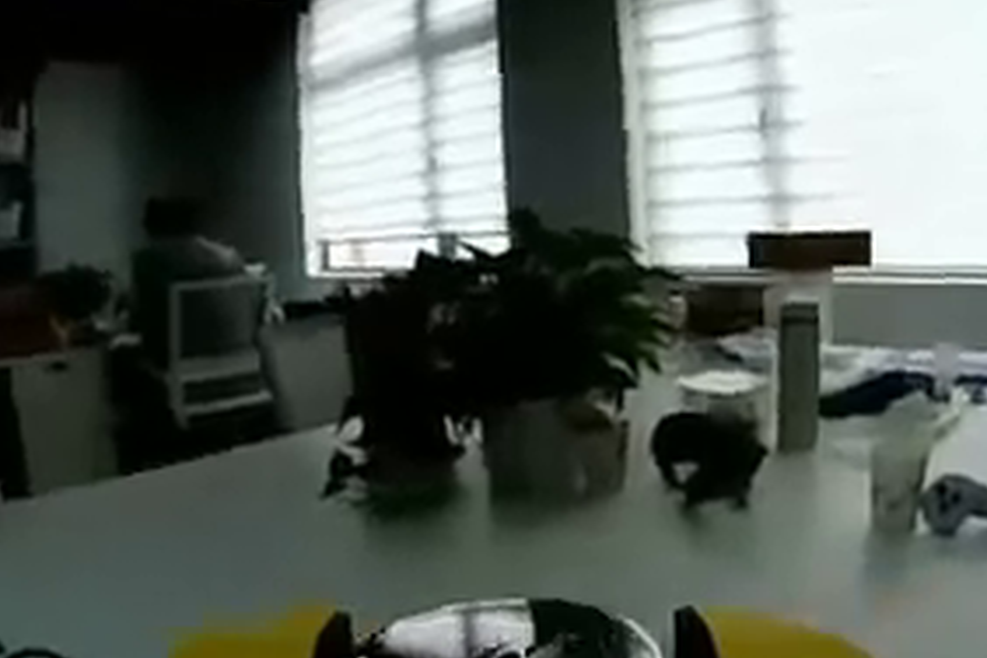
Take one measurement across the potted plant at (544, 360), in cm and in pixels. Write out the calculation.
Physical size ≈ 26.2 cm
Endpoints: (439, 333), (635, 384)
Size in pixels = √((635 − 439)² + (384 − 333)²) = 203 px
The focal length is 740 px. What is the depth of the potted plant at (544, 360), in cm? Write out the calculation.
Depth = focal length × physical size ÷ size in pixels = 740 × 26.2 ÷ 203 = 95.5 cm
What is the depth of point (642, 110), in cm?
268.3
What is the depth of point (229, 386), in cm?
262.7
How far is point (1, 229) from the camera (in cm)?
385.9
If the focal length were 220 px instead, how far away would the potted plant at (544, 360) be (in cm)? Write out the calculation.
Depth = focal length × physical size ÷ size in pixels = 220 × 26.2 ÷ 203 = 28.4 cm
